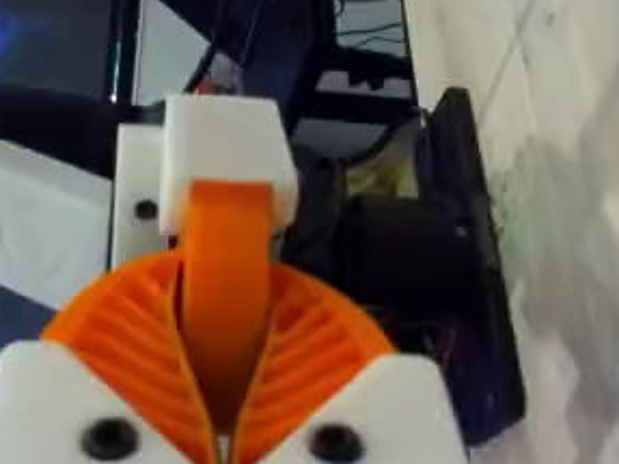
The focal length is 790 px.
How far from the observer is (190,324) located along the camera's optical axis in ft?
0.476

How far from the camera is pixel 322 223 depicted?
1.159 feet

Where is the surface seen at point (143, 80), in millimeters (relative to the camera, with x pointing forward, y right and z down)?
(2534, -545, -496)

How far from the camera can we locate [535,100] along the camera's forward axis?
0.404 metres

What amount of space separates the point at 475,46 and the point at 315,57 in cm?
33.7

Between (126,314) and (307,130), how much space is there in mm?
2310

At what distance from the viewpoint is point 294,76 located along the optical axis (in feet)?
2.727

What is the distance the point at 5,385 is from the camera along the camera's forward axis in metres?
0.119

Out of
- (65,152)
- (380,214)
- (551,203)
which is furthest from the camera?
(380,214)

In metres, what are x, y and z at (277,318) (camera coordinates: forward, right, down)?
(0.149, -0.006, 0.016)

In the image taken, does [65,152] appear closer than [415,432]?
No

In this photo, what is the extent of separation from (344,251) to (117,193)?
0.158 meters

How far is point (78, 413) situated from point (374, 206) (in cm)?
31.4

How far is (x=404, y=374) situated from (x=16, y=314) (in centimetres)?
234.8

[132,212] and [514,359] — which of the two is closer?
[132,212]

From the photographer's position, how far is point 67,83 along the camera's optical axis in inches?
100.41

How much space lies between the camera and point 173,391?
0.131 meters

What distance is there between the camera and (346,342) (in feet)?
0.466

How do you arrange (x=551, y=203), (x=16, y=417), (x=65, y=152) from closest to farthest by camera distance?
1. (x=16, y=417)
2. (x=65, y=152)
3. (x=551, y=203)

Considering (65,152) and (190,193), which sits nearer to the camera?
(190,193)

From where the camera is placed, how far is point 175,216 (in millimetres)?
155

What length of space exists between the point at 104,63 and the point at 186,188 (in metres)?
2.603

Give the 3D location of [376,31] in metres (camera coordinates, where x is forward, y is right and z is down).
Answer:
(2.469, 0.199, -0.618)
